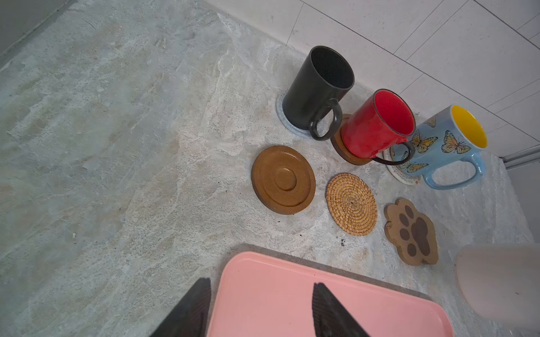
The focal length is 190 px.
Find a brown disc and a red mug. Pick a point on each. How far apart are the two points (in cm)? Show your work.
Brown disc: pixel (282, 172), depth ≈ 31.3 cm
Red mug: pixel (379, 127), depth ≈ 30.6 cm
Gap across the image ≈ 17.2 cm
Depth gap = 31.3 − 30.6 = 0.7 cm
Distance = √(gap across the image² + depth gap²) = √(17.2² + 0.7²) = 17.2 cm
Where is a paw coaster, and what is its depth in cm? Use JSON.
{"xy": [409, 229], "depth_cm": 35.9}
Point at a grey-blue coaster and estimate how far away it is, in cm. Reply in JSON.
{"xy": [301, 132], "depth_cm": 36.0}
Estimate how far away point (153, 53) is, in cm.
32.3
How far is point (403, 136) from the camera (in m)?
0.303
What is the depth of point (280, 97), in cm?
37.5
